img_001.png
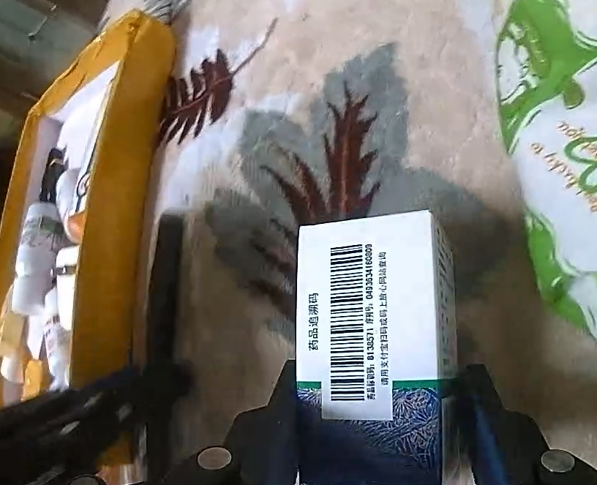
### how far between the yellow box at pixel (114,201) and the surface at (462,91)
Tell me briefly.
Approximately 20.7 centimeters.

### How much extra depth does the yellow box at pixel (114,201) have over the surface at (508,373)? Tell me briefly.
About 14.2 centimeters further away.

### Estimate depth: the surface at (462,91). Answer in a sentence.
The camera is 15.3 centimeters from the surface at (462,91).

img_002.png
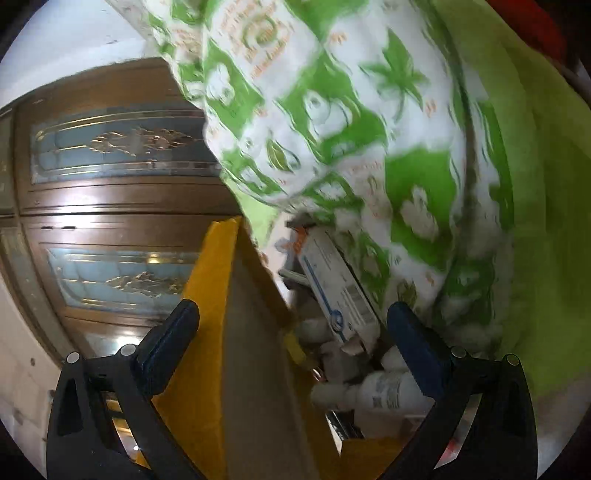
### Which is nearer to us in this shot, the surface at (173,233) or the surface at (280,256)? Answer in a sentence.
It looks like the surface at (280,256) is nearer.

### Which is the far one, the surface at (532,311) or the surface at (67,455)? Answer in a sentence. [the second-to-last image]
I'd go with the surface at (67,455).

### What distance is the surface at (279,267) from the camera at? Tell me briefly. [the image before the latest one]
About 19.0 centimeters from the camera.

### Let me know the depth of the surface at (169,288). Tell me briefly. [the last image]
Estimated at 119.4 centimeters.

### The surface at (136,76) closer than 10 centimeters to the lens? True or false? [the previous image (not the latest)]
false

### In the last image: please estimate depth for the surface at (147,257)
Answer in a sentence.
The surface at (147,257) sits about 106.8 centimeters away.

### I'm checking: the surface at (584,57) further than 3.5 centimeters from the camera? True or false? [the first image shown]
true

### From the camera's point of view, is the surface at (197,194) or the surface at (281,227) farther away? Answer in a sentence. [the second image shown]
It would be the surface at (197,194).

